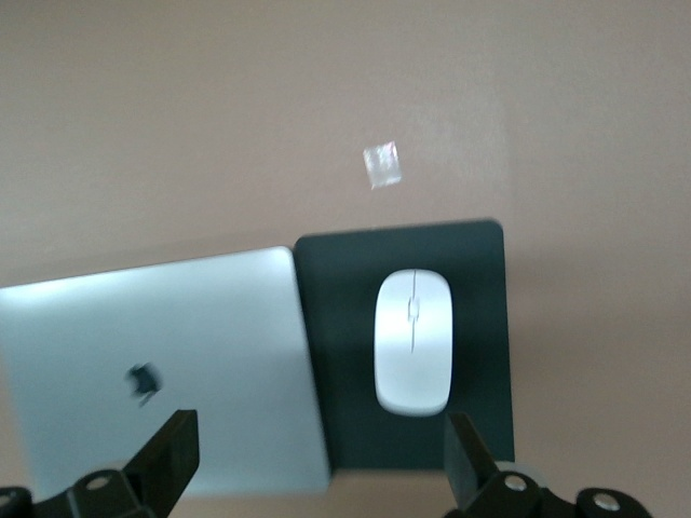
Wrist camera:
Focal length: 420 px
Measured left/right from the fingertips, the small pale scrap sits 34 millimetres to the right.
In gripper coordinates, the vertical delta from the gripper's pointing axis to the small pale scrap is 123 millimetres up.
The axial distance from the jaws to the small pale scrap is 164 millimetres.
